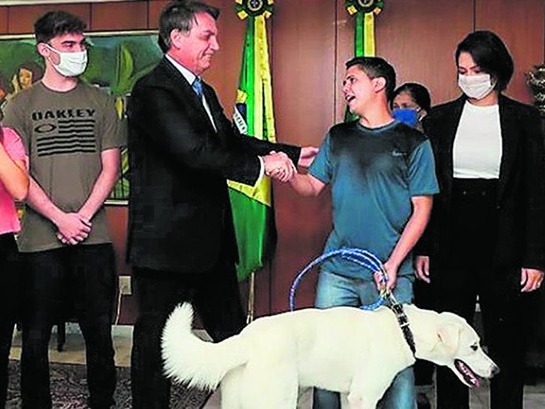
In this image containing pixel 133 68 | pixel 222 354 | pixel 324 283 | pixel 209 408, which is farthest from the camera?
pixel 133 68

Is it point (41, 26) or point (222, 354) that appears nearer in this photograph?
point (222, 354)

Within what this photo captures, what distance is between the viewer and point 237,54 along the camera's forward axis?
4138 millimetres

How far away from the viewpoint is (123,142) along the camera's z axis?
105 inches

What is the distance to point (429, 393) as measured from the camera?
126 inches

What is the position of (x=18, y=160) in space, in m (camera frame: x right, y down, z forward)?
(-0.81, -0.14, 2.33)

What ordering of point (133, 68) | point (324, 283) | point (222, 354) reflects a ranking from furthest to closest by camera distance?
point (133, 68), point (324, 283), point (222, 354)

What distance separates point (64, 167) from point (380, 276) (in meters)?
1.16

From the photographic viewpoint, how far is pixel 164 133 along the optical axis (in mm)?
2001

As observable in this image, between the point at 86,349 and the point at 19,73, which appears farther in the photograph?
the point at 19,73

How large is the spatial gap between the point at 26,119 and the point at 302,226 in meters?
1.97

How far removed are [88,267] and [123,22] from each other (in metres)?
2.10

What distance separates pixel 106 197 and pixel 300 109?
1.76m

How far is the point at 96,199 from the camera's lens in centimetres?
256

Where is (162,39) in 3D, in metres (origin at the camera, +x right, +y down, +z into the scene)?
(-0.32, -0.48, 2.15)

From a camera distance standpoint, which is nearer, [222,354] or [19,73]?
[222,354]

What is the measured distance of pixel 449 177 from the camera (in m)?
2.35

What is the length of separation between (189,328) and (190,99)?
65 cm

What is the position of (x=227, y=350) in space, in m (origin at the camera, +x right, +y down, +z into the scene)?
(-0.11, 0.35, 1.78)

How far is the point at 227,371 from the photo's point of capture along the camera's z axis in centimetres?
178

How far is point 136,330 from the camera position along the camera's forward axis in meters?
2.11

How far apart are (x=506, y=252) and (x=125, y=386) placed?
1823 millimetres

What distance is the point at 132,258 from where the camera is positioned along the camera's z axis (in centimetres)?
210
